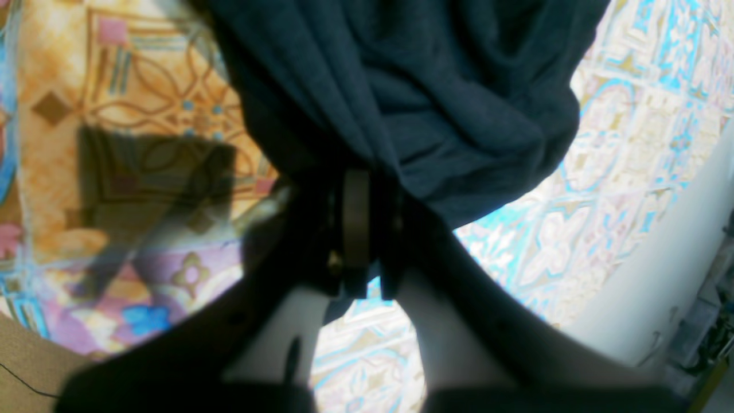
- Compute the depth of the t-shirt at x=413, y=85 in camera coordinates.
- 11.7cm
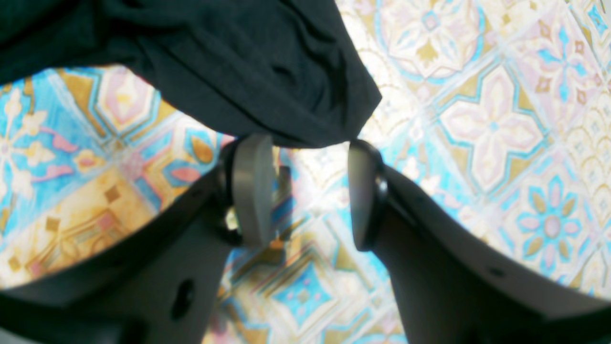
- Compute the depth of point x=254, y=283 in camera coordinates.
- 16.1cm
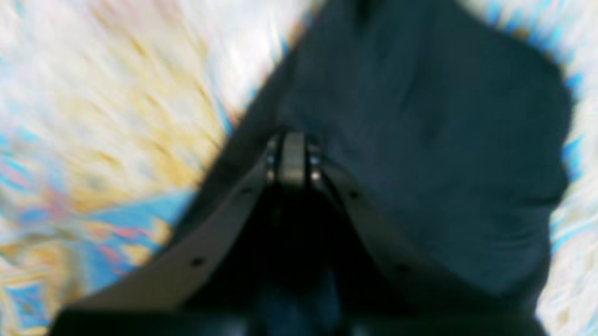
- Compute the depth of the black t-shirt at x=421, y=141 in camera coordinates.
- 15.3cm
